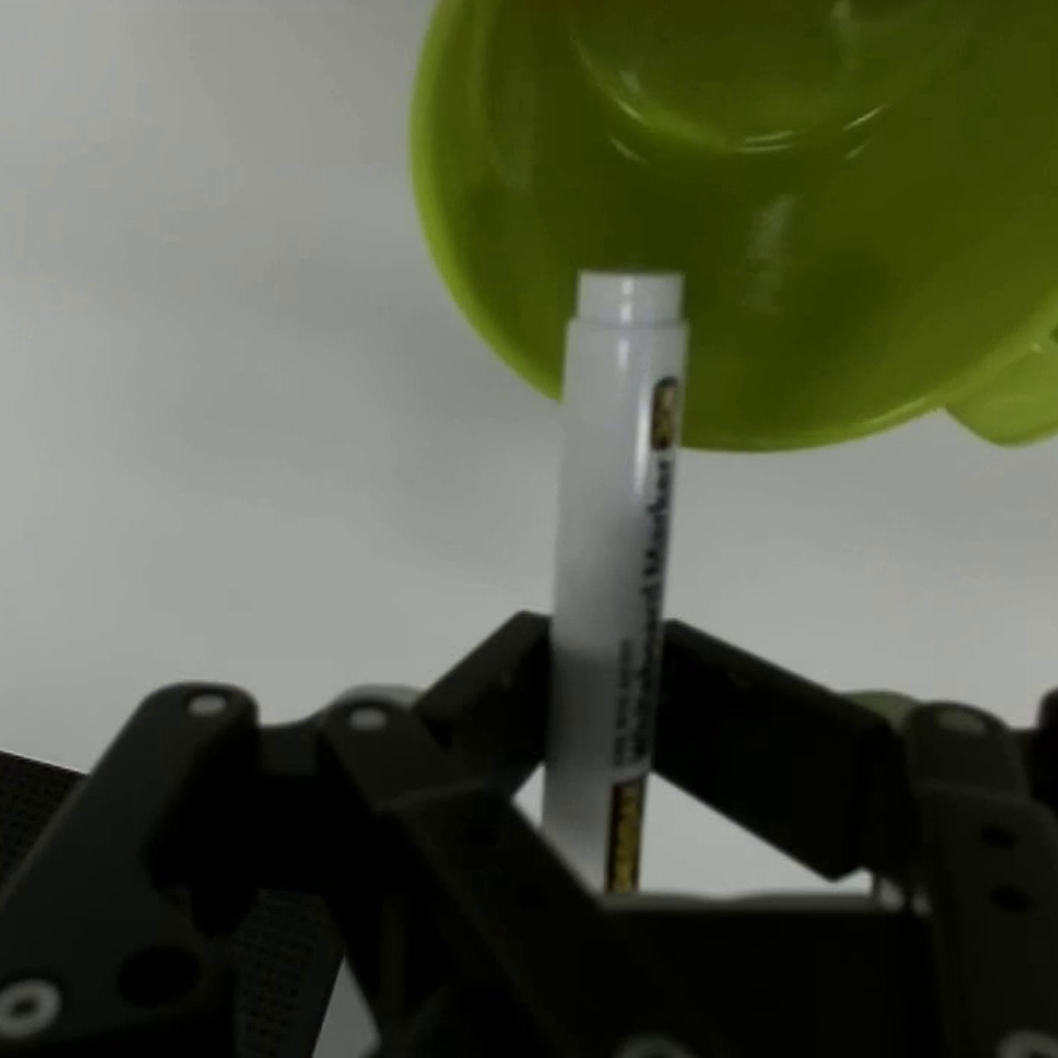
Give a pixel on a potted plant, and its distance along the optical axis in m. I can't tell, because I don't see any potted plant.
